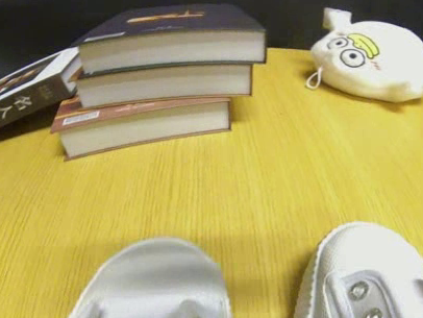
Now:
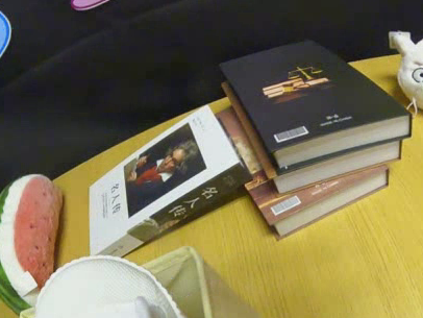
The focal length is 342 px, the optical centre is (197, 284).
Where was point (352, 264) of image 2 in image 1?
[125, 196]
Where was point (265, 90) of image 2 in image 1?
[131, 19]
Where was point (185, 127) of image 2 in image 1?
[55, 56]
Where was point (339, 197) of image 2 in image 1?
[152, 124]
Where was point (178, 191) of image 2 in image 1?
out of view
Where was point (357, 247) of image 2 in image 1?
[144, 179]
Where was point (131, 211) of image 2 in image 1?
out of view
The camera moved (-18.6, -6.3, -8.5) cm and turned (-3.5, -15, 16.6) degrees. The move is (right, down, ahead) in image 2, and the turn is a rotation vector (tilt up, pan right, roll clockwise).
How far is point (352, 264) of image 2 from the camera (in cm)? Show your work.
Match in image 1: (125, 196)
Lens distortion: too large to triangulate
Depth ~ 35.4 cm
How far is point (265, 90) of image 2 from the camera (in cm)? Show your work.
Match in image 1: (131, 19)
Lens distortion: too large to triangulate
Depth ~ 35.5 cm
